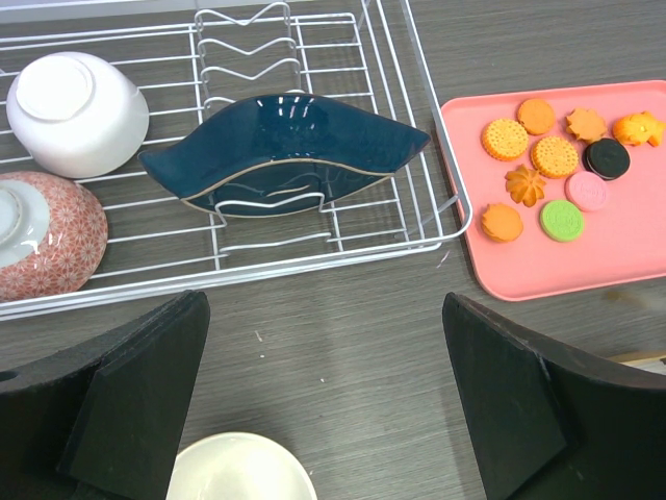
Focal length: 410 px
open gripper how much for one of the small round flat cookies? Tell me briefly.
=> Close to 0.047 meters.
